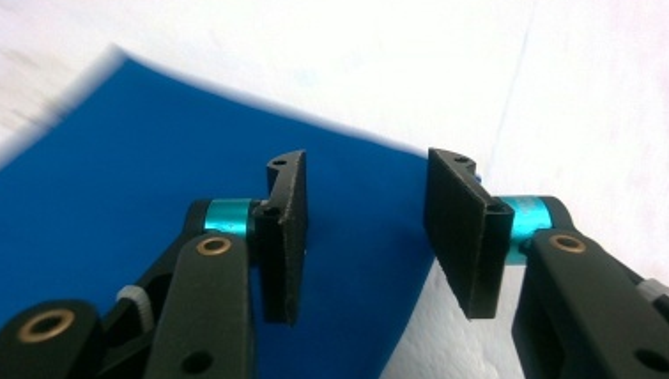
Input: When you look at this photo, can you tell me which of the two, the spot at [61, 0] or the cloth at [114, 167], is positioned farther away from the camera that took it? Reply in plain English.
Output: Given the spot at [61, 0] and the cloth at [114, 167], the farther one from the lens is the spot at [61, 0].
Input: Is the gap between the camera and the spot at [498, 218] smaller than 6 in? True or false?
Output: true
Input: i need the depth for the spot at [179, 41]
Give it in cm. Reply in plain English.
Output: The range from the camera to the spot at [179, 41] is 22.3 cm.
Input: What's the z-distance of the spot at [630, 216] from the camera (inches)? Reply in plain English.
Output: In this image, the depth of the spot at [630, 216] is roughly 5.7 in.
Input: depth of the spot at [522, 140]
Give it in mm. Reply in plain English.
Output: Looking through the camera, the spot at [522, 140] is about 168 mm away.
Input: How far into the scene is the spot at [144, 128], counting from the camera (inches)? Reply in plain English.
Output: The spot at [144, 128] has a depth from the camera of 6.9 in.
